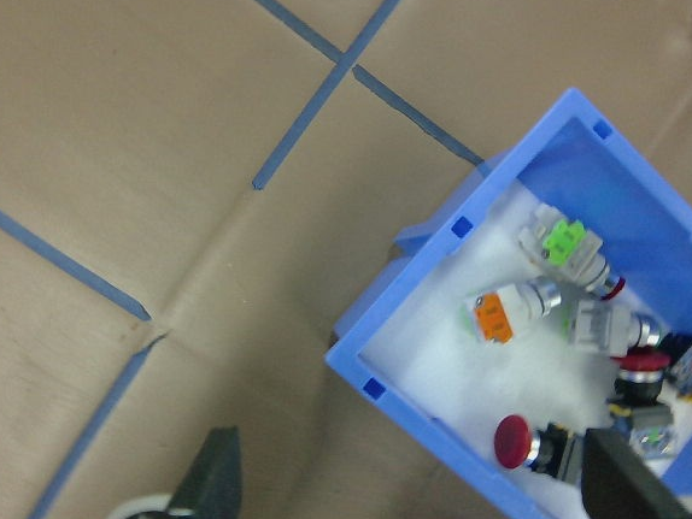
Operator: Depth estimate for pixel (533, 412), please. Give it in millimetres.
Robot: Close to 424 mm.
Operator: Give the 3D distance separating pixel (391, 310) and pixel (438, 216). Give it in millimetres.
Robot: Approximately 146 mm.
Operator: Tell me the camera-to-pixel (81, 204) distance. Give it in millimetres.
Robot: Estimated at 387 mm.
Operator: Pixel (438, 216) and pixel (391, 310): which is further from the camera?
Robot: Pixel (438, 216), by depth.
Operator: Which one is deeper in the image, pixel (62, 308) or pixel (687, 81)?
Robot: It would be pixel (687, 81).
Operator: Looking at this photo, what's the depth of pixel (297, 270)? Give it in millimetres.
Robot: Pixel (297, 270) sits about 406 mm away.
